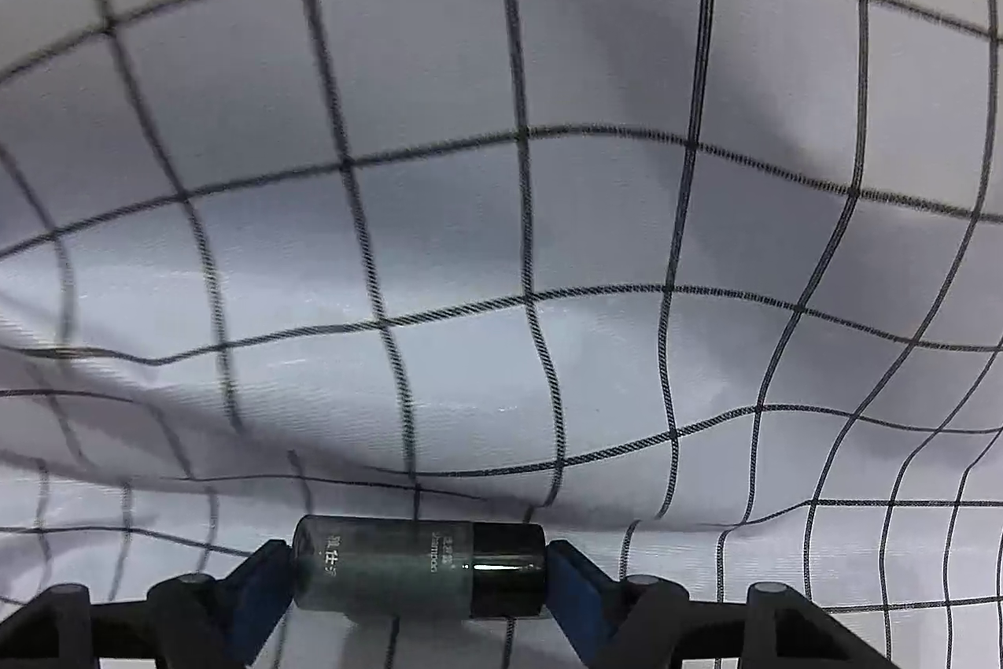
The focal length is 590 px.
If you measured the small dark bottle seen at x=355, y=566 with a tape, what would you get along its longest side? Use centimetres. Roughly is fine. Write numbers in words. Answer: Six centimetres.
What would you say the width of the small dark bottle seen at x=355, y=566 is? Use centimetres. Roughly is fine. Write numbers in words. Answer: Two centimetres.
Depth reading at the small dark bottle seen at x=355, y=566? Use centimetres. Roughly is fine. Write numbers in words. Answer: Thirteen centimetres.
